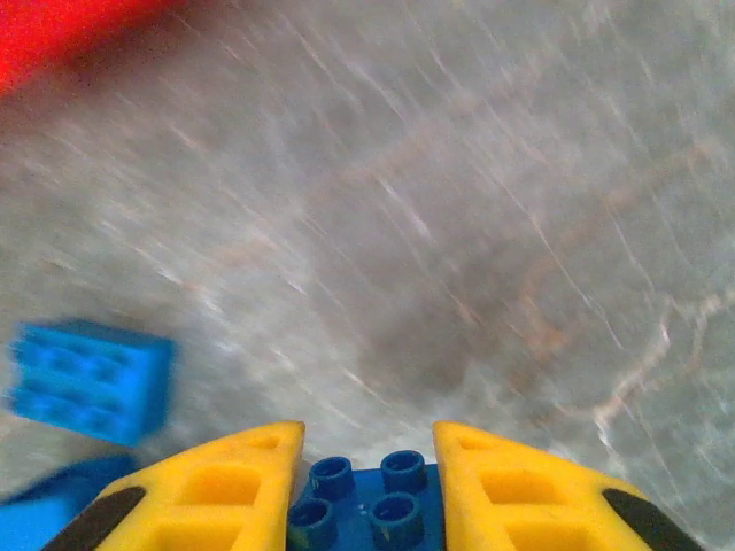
(1) to bring the blue lego seen at (386, 507) to the blue block seen at (93, 379), closer to camera or farther from camera?
Solution: Farther.
(2) The blue lego seen at (386, 507) stays put; if you carried the blue block seen at (93, 379) there, would you move it right or left across the image?
Solution: Right.
(3) if the fingers only open to 20 millimeters, is the blue block seen at (93, 379) too wide for them? Yes or no?
Solution: Yes.
